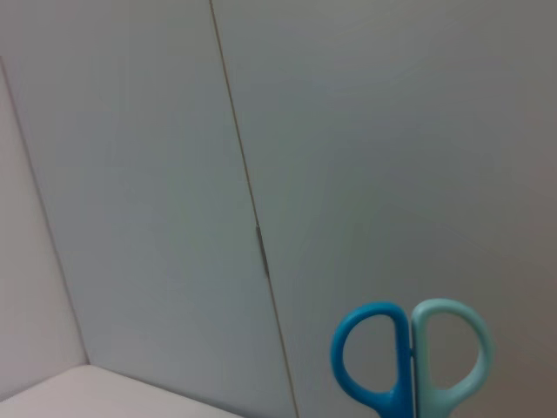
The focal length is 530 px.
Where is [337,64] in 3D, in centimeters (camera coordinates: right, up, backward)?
(3.8, 10.4, -37.7)

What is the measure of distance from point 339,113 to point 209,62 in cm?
13.9

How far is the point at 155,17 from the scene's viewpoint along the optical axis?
0.486m

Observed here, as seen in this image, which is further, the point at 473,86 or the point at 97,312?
the point at 97,312

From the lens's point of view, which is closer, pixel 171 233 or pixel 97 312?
pixel 171 233

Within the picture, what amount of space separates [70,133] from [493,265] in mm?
503

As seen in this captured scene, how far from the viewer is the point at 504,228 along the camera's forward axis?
332 mm

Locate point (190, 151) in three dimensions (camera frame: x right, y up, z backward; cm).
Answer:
(-9.0, 5.7, -50.3)

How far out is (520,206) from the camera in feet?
1.057

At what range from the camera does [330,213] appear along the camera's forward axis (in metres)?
0.416

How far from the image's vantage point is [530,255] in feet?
1.070

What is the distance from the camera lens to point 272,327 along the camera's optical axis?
1.623 feet

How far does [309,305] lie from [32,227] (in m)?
0.465

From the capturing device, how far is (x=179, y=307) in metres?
0.586

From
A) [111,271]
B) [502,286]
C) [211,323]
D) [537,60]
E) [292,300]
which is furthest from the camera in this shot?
[111,271]

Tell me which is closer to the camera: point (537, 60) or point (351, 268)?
point (537, 60)

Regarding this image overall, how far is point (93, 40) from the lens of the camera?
1.823ft

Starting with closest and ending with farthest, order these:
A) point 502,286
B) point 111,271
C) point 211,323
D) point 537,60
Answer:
point 537,60 → point 502,286 → point 211,323 → point 111,271

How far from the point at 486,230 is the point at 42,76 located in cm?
54.7

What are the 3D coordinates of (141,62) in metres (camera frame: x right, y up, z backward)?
(-0.139, 0.144, -0.515)

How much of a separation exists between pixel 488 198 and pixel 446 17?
0.114 metres

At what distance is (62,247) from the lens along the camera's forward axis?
73.3 centimetres

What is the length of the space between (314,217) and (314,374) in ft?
0.495
